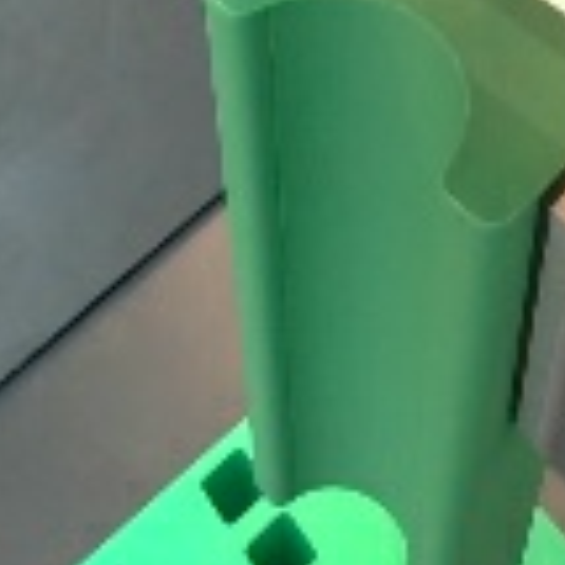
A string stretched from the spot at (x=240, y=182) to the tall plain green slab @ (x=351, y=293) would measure 24mm.
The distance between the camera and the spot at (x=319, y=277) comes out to 151mm.
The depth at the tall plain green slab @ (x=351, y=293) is 149mm.
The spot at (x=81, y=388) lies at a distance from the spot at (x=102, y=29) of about 181mm.
